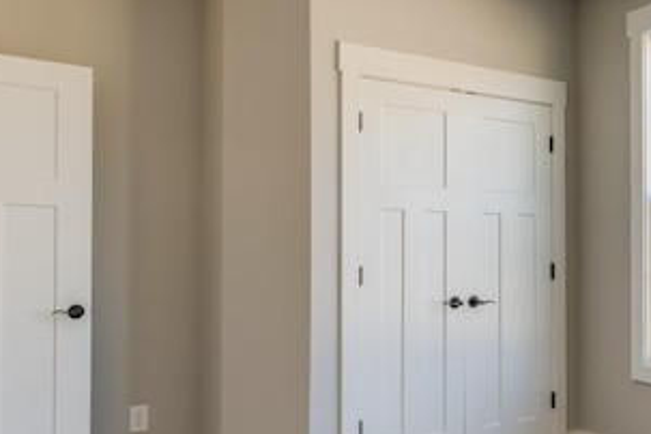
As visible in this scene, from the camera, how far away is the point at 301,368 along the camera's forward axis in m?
3.16

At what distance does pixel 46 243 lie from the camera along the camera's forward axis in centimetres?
327

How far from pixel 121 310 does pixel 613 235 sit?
2532mm

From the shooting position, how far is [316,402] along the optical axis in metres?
3.16

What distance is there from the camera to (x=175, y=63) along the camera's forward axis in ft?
12.0

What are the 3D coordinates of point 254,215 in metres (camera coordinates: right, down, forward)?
(-0.30, 0.00, 3.28)

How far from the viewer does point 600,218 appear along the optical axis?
3.61 metres

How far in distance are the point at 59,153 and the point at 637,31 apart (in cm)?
283

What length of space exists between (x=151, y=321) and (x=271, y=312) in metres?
0.69

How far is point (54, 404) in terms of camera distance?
3.24m

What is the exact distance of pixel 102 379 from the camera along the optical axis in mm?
3482

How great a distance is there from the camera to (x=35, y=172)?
326 cm

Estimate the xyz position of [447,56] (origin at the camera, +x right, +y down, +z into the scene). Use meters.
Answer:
(0.64, -0.83, 3.49)

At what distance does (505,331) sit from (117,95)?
2.29 meters

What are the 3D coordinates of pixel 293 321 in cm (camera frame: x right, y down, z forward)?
(-13, 48, 319)

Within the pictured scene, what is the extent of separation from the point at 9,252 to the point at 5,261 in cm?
4

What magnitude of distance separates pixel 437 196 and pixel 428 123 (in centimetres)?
37

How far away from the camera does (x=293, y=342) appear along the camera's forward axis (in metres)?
3.18
